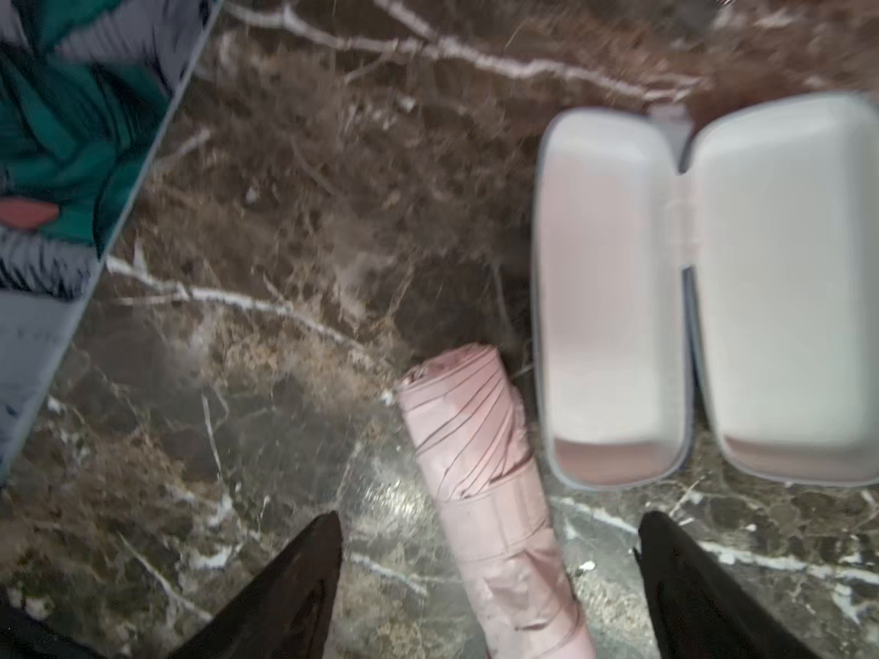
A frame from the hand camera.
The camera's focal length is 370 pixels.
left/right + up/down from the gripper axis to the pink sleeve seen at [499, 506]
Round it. Right 1cm and down 6cm
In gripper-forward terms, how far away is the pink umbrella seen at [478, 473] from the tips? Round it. 6cm
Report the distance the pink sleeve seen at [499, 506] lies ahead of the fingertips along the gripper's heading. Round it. 5cm
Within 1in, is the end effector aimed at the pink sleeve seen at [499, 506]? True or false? False
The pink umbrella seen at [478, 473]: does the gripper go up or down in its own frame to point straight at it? Down
